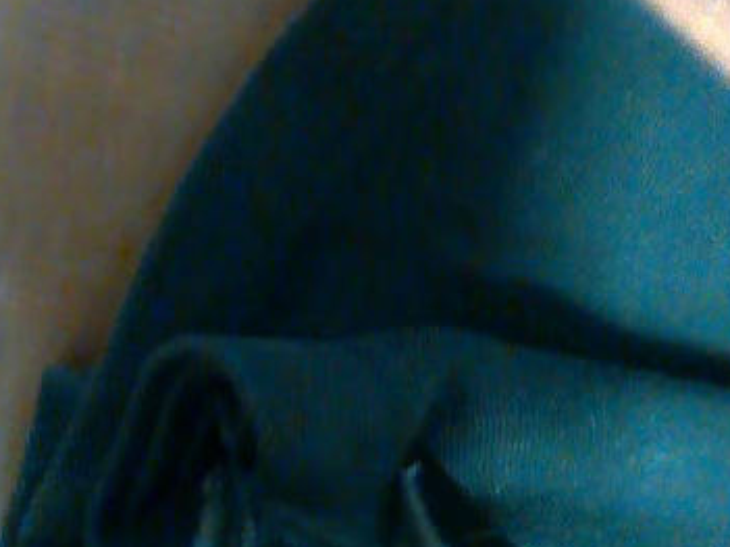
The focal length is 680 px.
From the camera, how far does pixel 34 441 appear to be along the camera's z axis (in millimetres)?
90

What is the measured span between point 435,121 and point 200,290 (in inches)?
1.77

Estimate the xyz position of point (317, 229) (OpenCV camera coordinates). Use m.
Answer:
(-0.007, -0.007, 0.103)

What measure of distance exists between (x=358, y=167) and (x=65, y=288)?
46mm

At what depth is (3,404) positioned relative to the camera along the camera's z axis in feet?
0.288

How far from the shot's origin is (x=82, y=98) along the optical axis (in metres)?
0.083

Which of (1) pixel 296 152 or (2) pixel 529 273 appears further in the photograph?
(2) pixel 529 273

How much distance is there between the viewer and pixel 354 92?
0.328 feet

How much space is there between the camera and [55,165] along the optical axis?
0.275ft

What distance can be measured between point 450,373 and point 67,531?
0.061 m

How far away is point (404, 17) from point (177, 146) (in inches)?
1.55

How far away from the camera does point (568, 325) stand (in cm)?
12.5

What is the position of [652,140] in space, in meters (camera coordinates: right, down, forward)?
(0.051, -0.024, 0.123)

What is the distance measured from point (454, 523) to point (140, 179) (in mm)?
57

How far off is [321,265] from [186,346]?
0.97 inches

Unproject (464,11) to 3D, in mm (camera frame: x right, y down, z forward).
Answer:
(15, -41, 104)

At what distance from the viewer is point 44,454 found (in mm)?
91

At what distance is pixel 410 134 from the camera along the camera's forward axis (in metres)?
0.106

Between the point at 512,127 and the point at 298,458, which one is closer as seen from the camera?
the point at 298,458

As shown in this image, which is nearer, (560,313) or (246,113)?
(246,113)

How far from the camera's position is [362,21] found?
0.319ft
